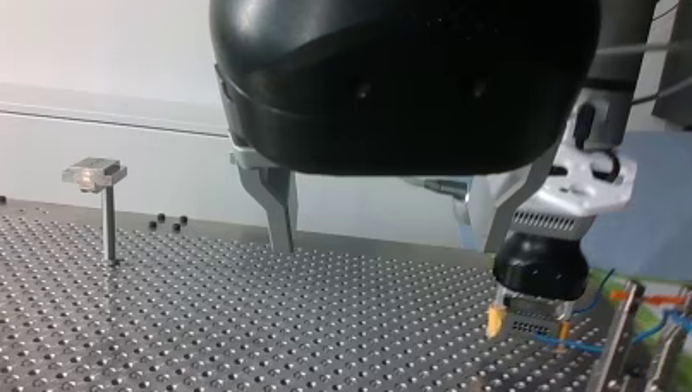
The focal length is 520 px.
Operator: I'd like to know which is nearer the camera: the spot at (562,306) or the spot at (57,183).
Robot: The spot at (562,306) is closer.
Operator: nearer the camera? the spot at (11,40) or the spot at (399,375)
Robot: That would be the spot at (399,375).
Operator: Work out which of the spot at (150,145) and the spot at (134,327) is closer to the camera.
Robot: The spot at (134,327) is nearer the lens.
Operator: In this photo, does the spot at (198,348) lie less than 0.2 m from the point the shot was taken from? (yes/no)
Robot: no
